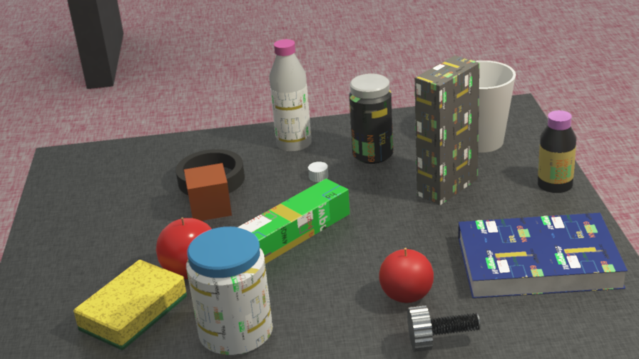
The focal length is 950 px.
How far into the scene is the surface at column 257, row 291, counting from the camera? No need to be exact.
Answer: 103 centimetres
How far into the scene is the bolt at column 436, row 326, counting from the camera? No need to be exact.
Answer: 103 centimetres
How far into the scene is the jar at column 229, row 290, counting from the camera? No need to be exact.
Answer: 100 centimetres
